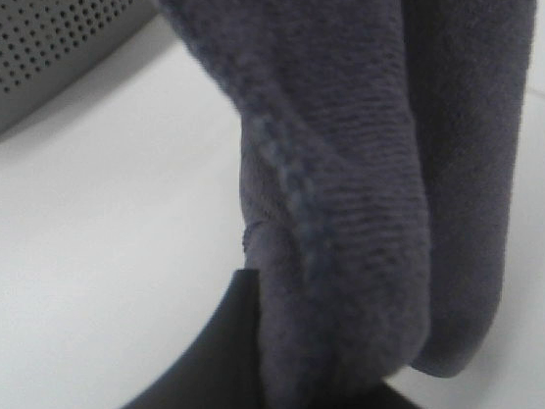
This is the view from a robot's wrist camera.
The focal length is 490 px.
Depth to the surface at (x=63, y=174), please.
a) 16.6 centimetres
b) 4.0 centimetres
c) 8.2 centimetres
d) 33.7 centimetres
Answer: d) 33.7 centimetres
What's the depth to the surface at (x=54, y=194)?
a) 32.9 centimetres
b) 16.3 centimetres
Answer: a) 32.9 centimetres
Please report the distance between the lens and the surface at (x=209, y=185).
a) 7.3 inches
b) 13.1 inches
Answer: b) 13.1 inches
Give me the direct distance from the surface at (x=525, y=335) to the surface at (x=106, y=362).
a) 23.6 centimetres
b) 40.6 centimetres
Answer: a) 23.6 centimetres
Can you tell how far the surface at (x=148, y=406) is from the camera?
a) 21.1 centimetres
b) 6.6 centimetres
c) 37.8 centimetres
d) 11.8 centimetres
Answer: b) 6.6 centimetres
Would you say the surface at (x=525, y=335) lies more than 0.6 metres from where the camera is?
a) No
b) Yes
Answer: a) No
